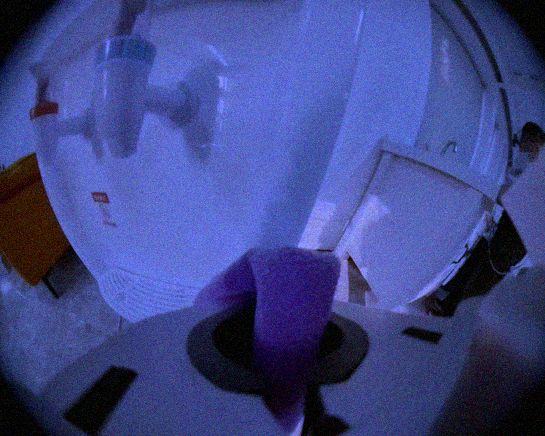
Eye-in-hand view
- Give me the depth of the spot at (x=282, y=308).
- Maybe 5.9cm.
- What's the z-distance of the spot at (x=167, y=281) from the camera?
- I'd estimate 15.4cm.
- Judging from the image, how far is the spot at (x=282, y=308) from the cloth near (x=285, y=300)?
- It's about 0.5cm.
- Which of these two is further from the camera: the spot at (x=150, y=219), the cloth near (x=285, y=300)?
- That would be the spot at (x=150, y=219).
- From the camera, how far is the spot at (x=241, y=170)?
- Roughly 8.8cm from the viewpoint.
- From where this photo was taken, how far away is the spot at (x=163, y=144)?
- Its depth is about 7.5cm.
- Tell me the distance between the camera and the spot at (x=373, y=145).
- Approximately 50.8cm.
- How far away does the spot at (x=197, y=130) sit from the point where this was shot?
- It's 7.4cm away.
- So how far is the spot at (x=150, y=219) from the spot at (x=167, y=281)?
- I get 10.5cm.
